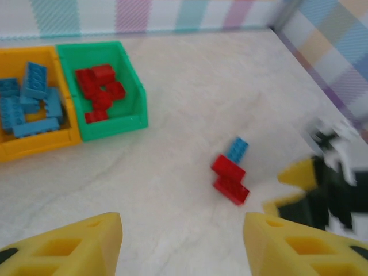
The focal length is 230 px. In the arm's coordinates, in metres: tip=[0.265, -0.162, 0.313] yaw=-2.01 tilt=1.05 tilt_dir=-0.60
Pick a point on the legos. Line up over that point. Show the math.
Legos: pixel (230, 172)
Spot straight below the gripper: (126, 267)
Gap right in the picture ≈ 0.176 m
Gap up in the picture ≈ 0.162 m
Picture right, in the arm's axes = (cos(yaw), sin(yaw)) = (cos(-2.01), sin(-2.01)) = (-0.425, -0.905)
Picture up, in the arm's axes = (-sin(yaw), cos(yaw)) = (0.905, -0.425)
Move = gap right · picture right + gap up · picture up = 0.176 · (-0.425, -0.905) + 0.162 · (0.905, -0.425) = (0.072, -0.228) m
Goal = tip + move = (0.265, -0.162) + (0.072, -0.228) = (0.337, -0.390) m
Distance to move = √(0.072² + (-0.228)²) = 0.239 m
Lined up before the move (within 0.02 m)? 0.239 ≥ 0.02, so no
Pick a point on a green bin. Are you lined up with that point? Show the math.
Green bin: pixel (115, 123)
Spot straight below the gripper: (126, 267)
Gap right in the picture ≈ -0.050 m
Gap up in the picture ≈ 0.217 m
Picture right, in the arm's axes = (cos(yaw), sin(yaw)) = (cos(-2.01), sin(-2.01)) = (-0.425, -0.905)
Picture up, in the arm's axes = (-sin(yaw), cos(yaw)) = (0.905, -0.425)
Move = gap right · picture right + gap up · picture up = -0.050 · (-0.425, -0.905) + 0.217 · (0.905, -0.425) = (0.218, -0.047) m
Goal = tip + move = (0.265, -0.162) + (0.218, -0.047) = (0.483, -0.209) m
Distance to move = √(0.218² + (-0.047)²) = 0.223 m
Lined up (within 0.02 m)? 0.223 ≥ 0.02, so no
